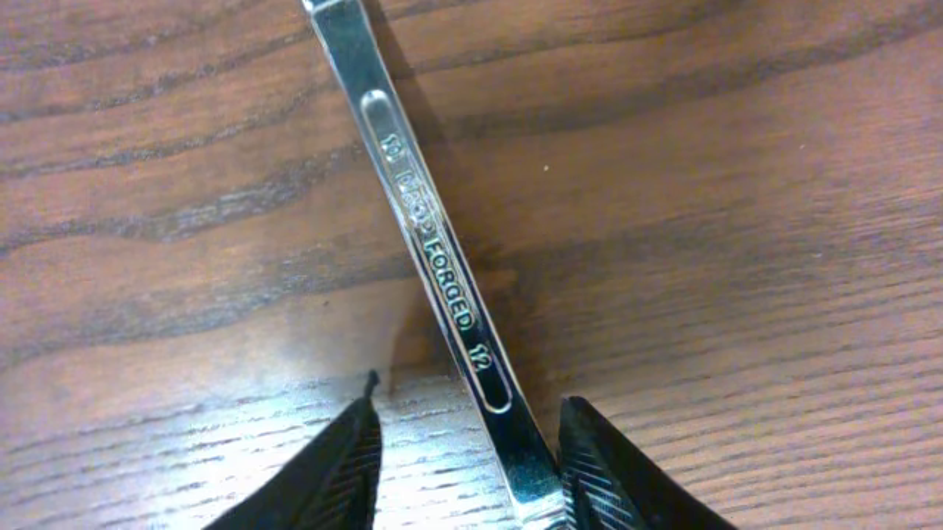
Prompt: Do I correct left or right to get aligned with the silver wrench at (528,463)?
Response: Right.

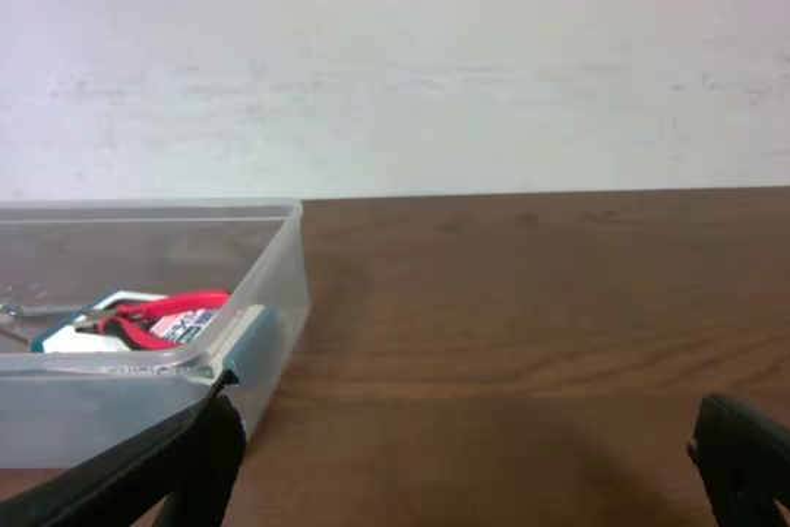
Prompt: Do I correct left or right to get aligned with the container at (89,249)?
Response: Left.

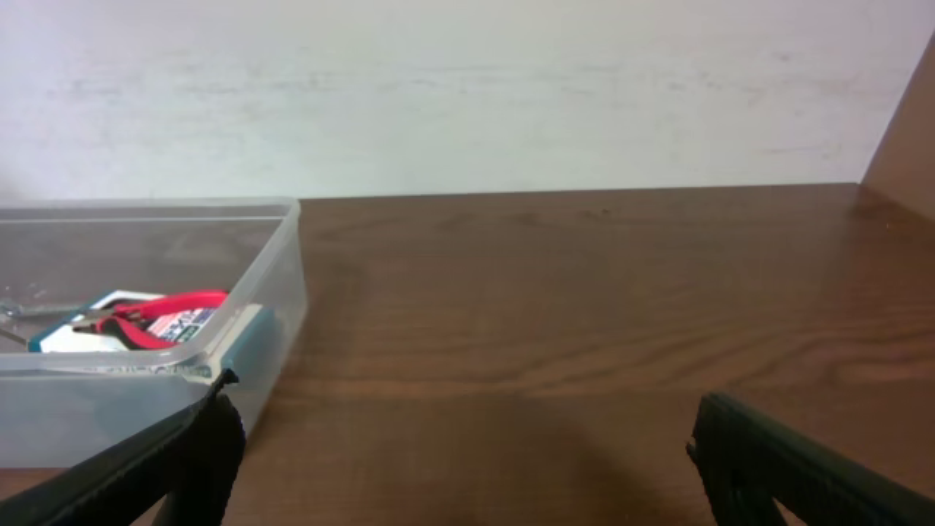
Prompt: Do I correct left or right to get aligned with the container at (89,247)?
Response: Left.

